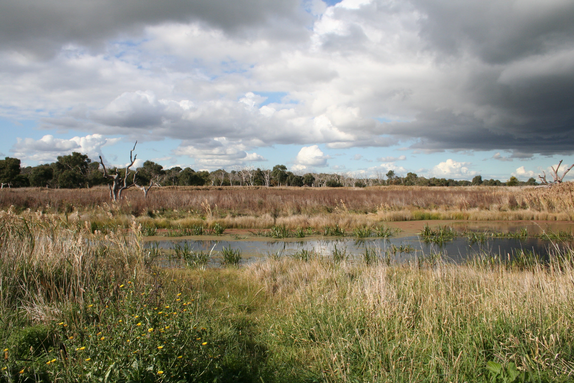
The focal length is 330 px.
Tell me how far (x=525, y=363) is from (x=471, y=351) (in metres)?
0.48

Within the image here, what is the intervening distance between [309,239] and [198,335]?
427 inches

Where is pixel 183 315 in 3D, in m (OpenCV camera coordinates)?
(-0.98, 1.17, 3.10)

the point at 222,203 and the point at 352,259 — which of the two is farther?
the point at 222,203

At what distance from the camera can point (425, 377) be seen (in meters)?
2.96

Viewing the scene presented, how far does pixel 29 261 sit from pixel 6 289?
0.77 meters

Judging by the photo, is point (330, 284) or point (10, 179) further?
point (10, 179)

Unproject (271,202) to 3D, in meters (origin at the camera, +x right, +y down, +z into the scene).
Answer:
(-1.08, 0.75, 22.52)

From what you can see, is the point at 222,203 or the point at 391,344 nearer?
the point at 391,344

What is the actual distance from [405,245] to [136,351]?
10575 mm

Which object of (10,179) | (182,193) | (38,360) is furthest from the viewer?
(10,179)

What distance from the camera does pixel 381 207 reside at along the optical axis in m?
21.4

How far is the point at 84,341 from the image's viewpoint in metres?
2.67

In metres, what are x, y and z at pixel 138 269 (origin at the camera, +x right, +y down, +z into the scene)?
(-2.13, 1.12, 4.71)

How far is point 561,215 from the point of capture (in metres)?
17.5

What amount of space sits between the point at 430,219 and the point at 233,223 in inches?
449

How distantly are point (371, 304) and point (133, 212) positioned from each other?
17.5m

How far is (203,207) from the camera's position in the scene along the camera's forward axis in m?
19.9

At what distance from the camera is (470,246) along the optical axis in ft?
37.5

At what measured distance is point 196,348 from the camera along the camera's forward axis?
2838mm

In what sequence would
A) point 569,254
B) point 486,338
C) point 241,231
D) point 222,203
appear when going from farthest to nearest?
point 222,203 → point 241,231 → point 569,254 → point 486,338

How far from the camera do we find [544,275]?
5.69 meters

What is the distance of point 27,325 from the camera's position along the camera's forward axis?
3611mm
